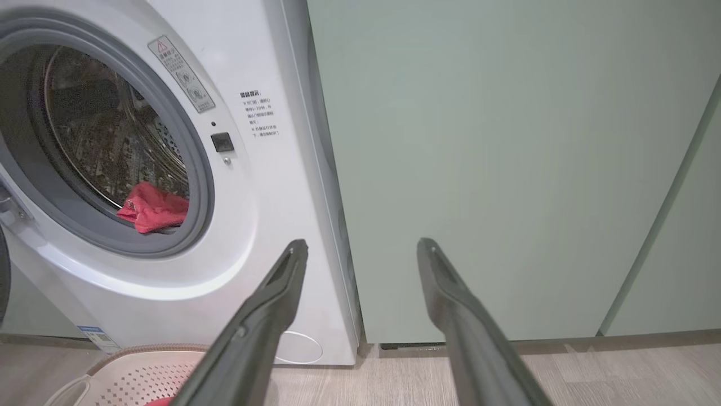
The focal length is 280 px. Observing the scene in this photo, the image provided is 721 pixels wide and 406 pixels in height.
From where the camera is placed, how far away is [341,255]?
1.415 feet

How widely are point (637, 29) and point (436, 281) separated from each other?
0.361 m

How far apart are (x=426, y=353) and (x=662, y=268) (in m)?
0.442

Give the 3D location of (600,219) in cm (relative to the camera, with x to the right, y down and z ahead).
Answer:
(32.4, -1.1, 36.7)

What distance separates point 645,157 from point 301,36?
42.0 cm

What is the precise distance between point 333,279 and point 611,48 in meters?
0.435

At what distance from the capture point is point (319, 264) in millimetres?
423

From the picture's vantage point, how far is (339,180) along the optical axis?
1.174 ft

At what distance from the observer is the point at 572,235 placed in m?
0.384

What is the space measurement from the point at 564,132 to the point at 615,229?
179mm

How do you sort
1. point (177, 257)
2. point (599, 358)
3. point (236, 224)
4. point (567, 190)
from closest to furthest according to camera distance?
point (567, 190) < point (236, 224) < point (177, 257) < point (599, 358)

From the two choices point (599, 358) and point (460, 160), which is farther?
point (599, 358)

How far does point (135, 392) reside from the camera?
545mm

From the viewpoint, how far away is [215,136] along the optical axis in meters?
0.341

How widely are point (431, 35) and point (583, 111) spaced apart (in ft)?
0.618

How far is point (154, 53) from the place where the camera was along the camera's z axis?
0.966 feet

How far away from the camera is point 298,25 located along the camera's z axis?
0.272 m

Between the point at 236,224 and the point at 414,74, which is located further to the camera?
the point at 236,224

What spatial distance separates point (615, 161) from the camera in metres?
0.323

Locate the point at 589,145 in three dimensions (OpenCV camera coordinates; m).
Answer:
(0.265, -0.096, 0.314)

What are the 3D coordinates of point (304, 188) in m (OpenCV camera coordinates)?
(-0.074, -0.050, 0.351)

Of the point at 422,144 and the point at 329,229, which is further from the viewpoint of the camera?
the point at 329,229

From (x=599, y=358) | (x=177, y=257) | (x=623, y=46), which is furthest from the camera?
(x=599, y=358)
